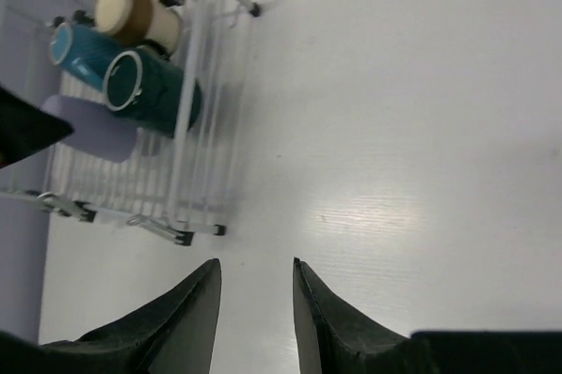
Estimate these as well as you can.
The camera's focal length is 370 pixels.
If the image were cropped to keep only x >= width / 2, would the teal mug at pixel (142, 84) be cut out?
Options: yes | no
yes
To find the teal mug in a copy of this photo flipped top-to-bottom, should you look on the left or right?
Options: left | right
left
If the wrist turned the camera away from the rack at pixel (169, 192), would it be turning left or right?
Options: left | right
right
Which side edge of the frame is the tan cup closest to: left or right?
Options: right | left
left
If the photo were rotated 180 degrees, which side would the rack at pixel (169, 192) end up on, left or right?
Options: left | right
right
